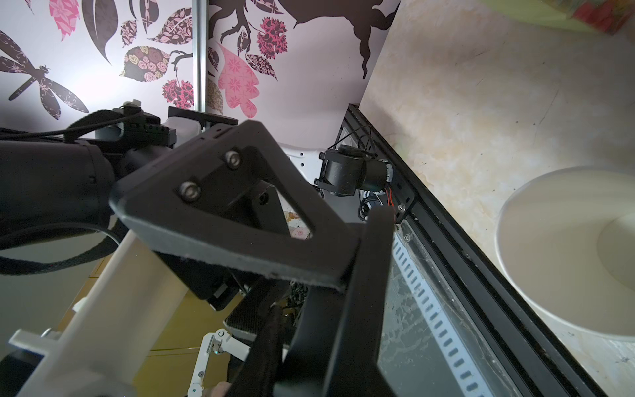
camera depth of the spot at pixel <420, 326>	345 millimeters.
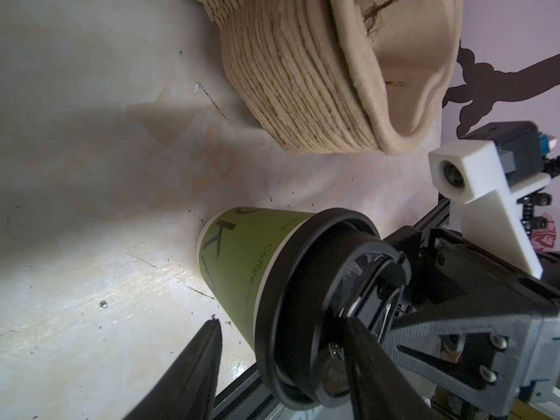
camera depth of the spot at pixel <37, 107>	115 millimeters.
